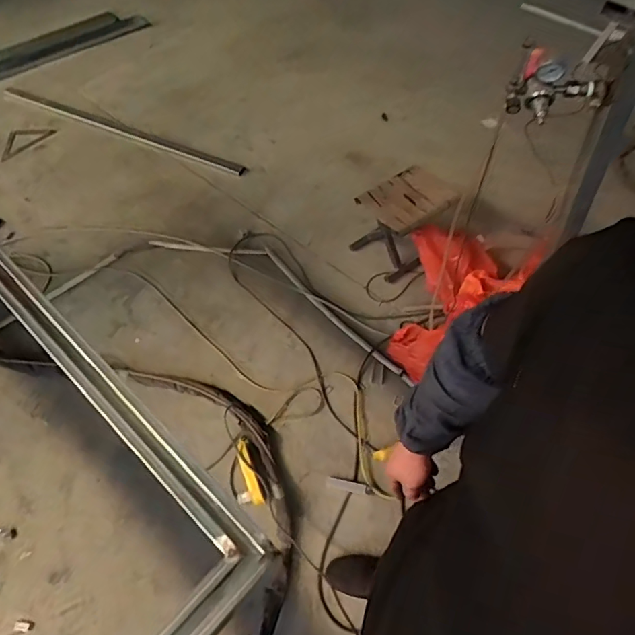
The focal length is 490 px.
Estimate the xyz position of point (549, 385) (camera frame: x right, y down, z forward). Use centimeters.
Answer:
(14.8, 4.4, 31.6)

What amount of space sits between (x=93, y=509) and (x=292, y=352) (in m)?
0.768

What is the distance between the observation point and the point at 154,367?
1687 millimetres

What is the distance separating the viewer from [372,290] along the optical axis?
1.844m

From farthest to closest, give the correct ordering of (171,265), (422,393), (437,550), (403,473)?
1. (171,265)
2. (403,473)
3. (422,393)
4. (437,550)

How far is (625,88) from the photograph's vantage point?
934 millimetres

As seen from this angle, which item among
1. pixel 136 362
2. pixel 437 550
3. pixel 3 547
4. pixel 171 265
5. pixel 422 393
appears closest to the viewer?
pixel 437 550

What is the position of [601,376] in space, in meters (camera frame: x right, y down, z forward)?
(0.178, 0.037, 0.309)

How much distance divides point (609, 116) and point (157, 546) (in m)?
1.498

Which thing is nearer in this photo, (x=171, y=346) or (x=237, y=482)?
(x=237, y=482)

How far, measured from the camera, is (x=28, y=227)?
80.08 inches

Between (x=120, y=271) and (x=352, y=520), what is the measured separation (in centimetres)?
121.6

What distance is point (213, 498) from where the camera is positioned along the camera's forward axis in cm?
77.2

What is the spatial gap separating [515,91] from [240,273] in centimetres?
117.7

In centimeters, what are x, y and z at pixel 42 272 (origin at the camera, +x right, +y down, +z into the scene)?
(-104.9, -17.3, 188.3)

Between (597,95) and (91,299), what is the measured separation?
161.6 cm

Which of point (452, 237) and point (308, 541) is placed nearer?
point (308, 541)

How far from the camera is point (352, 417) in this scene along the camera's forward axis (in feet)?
5.223

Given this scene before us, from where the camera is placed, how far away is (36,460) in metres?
1.508

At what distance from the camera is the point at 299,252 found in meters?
1.971

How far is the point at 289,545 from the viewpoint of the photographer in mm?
1366

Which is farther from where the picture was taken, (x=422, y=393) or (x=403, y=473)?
(x=403, y=473)

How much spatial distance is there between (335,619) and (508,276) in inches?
48.90
